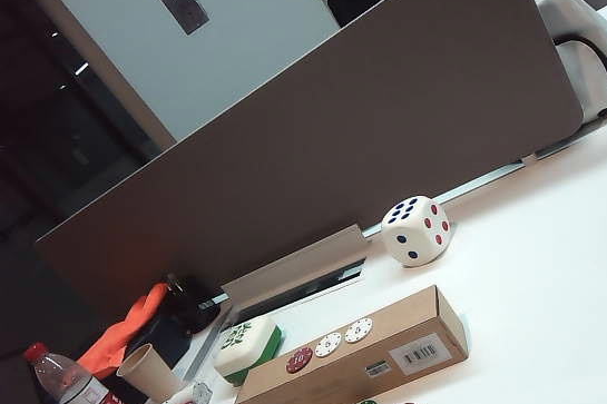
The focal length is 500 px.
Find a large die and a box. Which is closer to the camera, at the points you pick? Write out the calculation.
Large die: at (417, 232), depth ≈ 74.8 cm
Box: at (414, 340), depth ≈ 55.6 cm
Comparison: 55.6 < 74.8
Answer: box
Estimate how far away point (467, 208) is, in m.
0.853
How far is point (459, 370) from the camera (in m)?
0.554
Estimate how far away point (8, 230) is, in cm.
297.7
